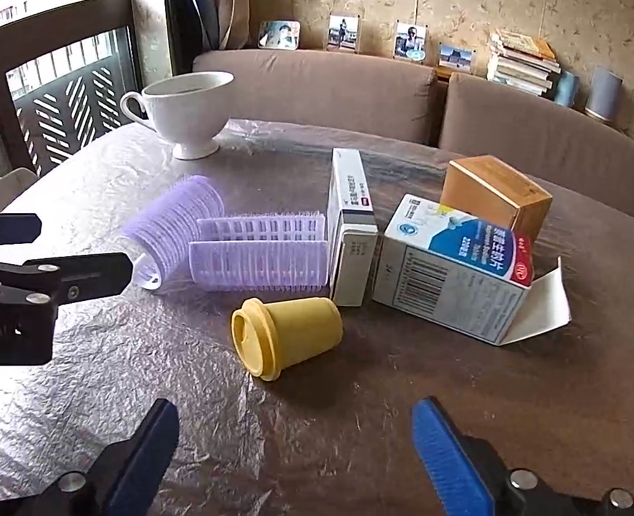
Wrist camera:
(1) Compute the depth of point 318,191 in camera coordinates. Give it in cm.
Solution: 29.0
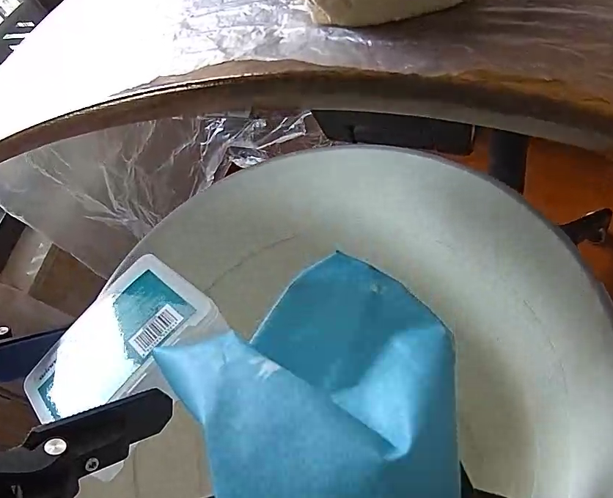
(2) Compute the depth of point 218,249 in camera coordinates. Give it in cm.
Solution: 26.4
